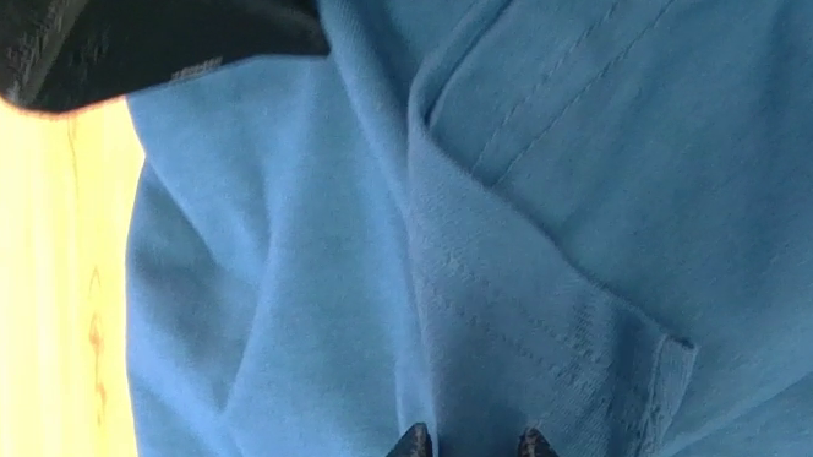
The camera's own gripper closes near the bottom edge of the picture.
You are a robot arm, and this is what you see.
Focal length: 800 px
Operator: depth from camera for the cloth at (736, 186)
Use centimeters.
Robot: 14.3
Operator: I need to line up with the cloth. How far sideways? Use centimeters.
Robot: right by 4.7
